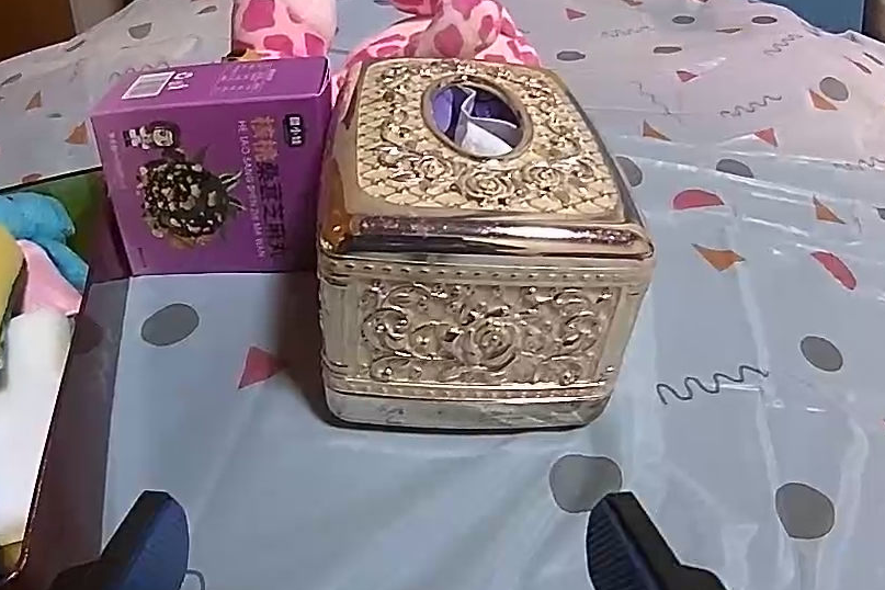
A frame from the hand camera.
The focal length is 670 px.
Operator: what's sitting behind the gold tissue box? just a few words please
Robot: a pink spotted plush
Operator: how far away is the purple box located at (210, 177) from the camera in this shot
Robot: 0.326 meters
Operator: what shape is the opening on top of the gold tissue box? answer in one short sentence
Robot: the opening is a rounded oval.
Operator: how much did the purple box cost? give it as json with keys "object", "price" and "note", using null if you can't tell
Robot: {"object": "purple box", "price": null, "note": "can't tell the price from the photo"}
